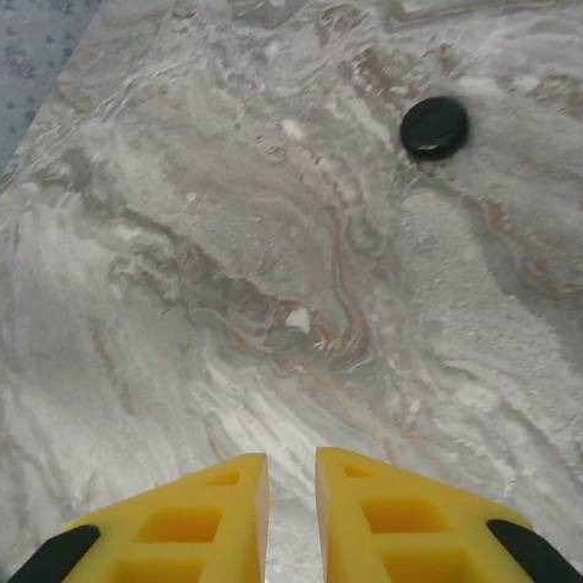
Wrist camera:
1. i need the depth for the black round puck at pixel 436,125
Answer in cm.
33.3 cm
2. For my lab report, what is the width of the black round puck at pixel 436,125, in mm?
48 mm
